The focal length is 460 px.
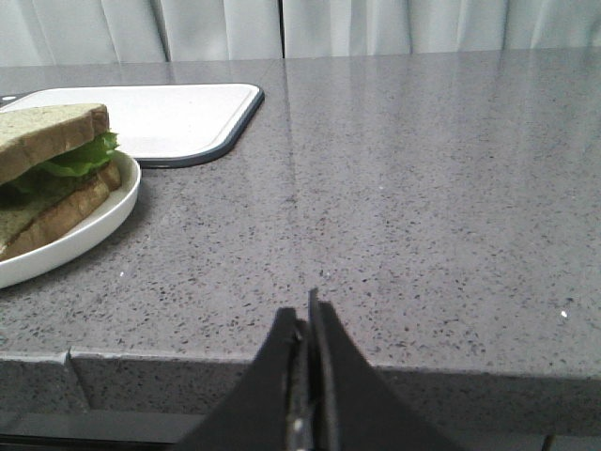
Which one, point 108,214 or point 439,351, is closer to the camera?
point 439,351

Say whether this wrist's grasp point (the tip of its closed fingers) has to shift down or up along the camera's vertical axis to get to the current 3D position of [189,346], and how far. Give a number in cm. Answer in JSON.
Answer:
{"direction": "down", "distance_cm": 2.7}

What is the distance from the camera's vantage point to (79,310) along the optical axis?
235 millimetres

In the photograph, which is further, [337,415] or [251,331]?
[251,331]

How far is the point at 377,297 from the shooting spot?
0.231 m

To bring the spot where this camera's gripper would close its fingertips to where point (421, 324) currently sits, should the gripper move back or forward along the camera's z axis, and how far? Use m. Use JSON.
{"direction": "forward", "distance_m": 0.096}

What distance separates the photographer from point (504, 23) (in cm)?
69.7

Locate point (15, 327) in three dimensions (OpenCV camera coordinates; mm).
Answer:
(-137, 55, 226)

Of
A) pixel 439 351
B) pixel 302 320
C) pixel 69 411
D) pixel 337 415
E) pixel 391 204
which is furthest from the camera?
pixel 391 204

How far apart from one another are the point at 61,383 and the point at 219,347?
75mm

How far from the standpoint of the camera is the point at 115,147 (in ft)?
1.065

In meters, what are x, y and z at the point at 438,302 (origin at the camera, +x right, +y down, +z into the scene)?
(0.068, 0.042, 0.225)

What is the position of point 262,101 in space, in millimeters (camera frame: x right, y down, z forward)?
(-41, -132, 541)

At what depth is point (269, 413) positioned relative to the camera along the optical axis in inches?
2.75

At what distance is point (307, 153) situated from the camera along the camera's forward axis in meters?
0.397

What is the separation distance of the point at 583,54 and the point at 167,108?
57.2 centimetres

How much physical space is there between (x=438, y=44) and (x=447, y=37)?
1.7cm

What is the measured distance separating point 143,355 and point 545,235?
0.226 m

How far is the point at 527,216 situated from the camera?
289mm

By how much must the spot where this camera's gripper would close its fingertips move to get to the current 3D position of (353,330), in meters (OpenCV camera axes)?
(0.023, 0.021, 0.095)

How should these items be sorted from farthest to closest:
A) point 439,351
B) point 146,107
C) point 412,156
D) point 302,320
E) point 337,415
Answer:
point 146,107 → point 412,156 → point 439,351 → point 302,320 → point 337,415

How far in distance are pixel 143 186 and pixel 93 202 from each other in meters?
0.050

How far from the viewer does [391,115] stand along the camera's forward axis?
1.556ft

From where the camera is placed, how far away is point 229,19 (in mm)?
735

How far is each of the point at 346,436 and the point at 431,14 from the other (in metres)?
0.751

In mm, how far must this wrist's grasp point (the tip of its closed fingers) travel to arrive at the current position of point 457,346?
109

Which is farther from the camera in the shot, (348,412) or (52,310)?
(52,310)
